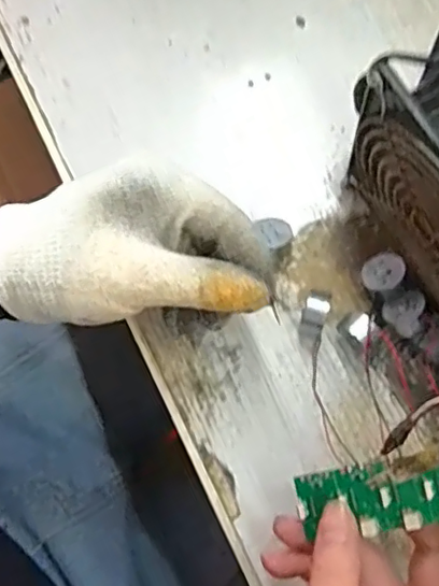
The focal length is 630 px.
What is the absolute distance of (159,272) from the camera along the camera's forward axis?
0.279m

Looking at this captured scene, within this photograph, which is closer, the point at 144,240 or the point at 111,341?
the point at 144,240

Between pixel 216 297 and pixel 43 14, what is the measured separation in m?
0.239

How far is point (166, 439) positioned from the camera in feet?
1.782

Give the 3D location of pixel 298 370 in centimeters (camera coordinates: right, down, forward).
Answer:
(4.5, 4.3, 34.8)

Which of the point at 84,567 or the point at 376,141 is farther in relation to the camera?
the point at 84,567

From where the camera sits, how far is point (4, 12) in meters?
0.408

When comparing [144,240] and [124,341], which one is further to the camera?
[124,341]

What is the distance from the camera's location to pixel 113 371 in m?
0.544

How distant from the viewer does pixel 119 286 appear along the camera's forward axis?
27.6 cm

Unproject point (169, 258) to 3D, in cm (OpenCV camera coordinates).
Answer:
(-2.1, -1.5, 28.3)

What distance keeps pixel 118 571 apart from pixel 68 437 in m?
0.103

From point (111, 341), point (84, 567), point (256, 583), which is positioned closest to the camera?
point (256, 583)

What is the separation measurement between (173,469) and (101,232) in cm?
31.2

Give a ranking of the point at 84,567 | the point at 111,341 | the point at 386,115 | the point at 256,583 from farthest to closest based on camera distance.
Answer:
the point at 111,341
the point at 84,567
the point at 256,583
the point at 386,115

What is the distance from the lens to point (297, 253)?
14.25 inches

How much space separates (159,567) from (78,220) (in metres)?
0.283

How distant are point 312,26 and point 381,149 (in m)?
0.139

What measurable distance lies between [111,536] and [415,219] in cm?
30.3

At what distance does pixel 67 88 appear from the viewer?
0.396 m

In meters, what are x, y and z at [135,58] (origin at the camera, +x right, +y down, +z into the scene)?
(-0.051, -0.144, 0.394)

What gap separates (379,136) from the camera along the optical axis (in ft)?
0.942

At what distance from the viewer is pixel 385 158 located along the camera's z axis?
0.294 meters
